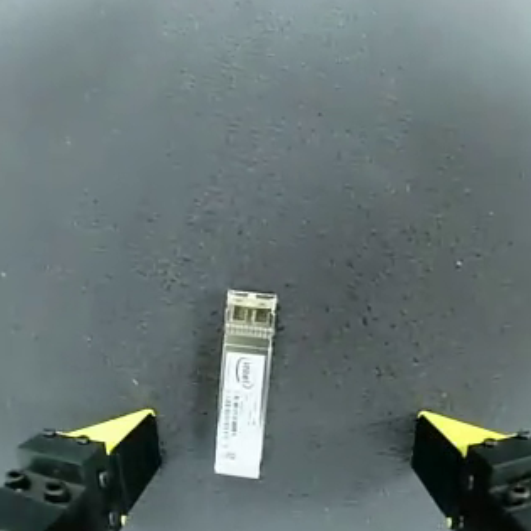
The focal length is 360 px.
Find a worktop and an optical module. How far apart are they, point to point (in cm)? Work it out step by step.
Worktop: pixel (235, 78), depth ~ 10.9 cm
Optical module: pixel (246, 407), depth ~ 9.5 cm
Gap across the image ~ 10.8 cm
Depth gap = 10.9 - 9.5 = 1.4 cm
Straight-line distance = sqrt(gap across the image**2 + depth gap**2) = sqrt(10.8**2 + 1.4**2) = 10.9 cm
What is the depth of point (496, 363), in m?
0.101
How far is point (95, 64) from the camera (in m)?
0.110
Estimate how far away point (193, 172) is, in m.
0.106
